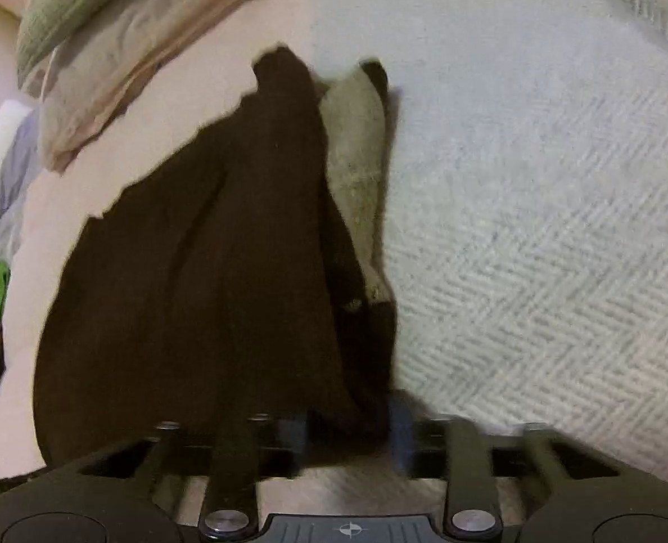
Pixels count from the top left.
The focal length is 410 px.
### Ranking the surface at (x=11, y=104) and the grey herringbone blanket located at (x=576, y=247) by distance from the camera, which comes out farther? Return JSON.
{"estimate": "surface at (x=11, y=104)"}

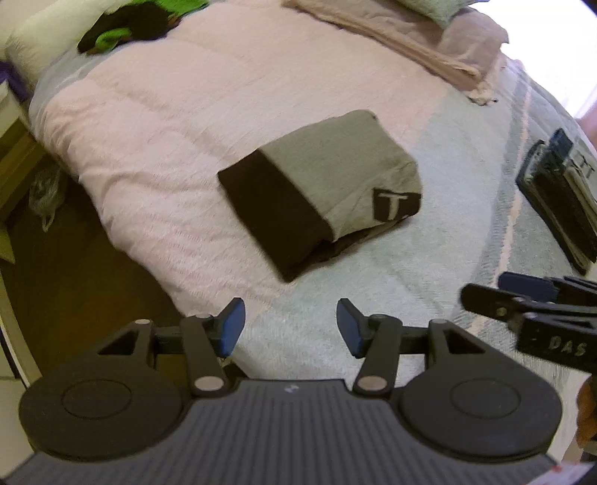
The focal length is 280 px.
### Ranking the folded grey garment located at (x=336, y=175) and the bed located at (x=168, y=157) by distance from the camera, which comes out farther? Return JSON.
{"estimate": "bed"}

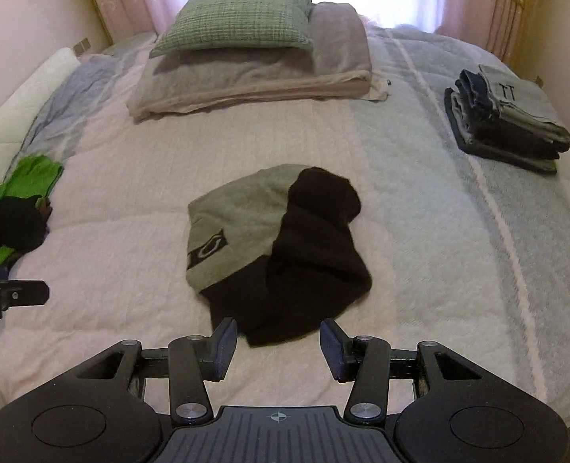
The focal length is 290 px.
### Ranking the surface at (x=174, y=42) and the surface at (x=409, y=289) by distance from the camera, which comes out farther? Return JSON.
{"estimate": "surface at (x=174, y=42)"}

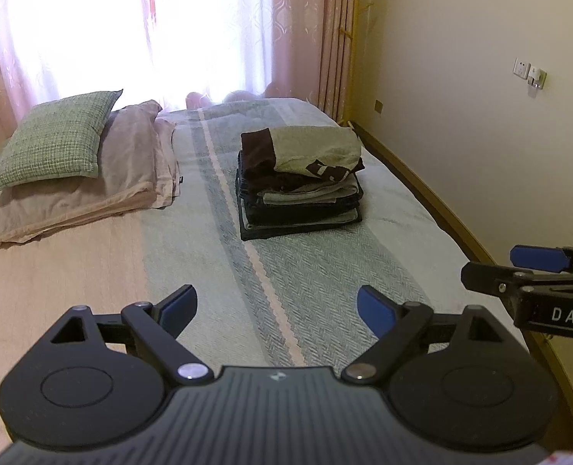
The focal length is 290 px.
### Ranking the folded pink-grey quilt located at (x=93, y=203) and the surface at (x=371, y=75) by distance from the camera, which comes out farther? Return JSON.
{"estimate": "surface at (x=371, y=75)"}

